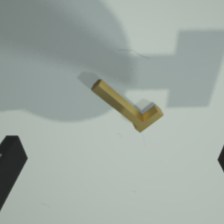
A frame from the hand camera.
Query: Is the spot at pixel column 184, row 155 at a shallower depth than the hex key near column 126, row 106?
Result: nope
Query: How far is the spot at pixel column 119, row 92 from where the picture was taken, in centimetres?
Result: 11.1 cm
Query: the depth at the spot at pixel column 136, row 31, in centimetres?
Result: 9.2 cm
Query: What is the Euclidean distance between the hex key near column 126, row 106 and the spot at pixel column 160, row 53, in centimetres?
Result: 3.4 cm
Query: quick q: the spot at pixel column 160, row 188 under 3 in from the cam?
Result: nope
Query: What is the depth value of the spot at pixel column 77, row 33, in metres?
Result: 0.093 m
